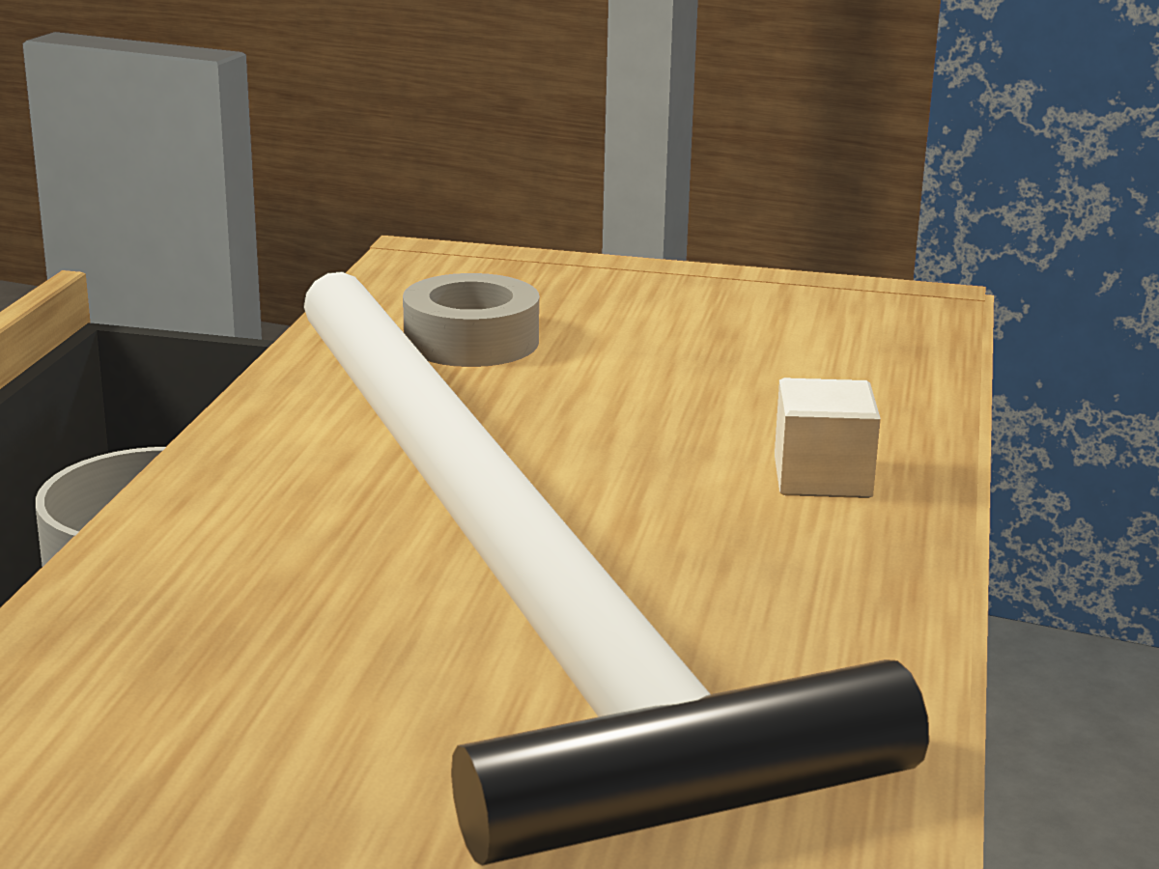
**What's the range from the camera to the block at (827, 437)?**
57.5 cm

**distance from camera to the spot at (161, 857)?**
40.9 cm

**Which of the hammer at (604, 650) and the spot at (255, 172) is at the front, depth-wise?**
the hammer at (604, 650)

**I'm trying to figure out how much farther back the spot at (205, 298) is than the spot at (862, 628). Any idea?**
206.7 cm

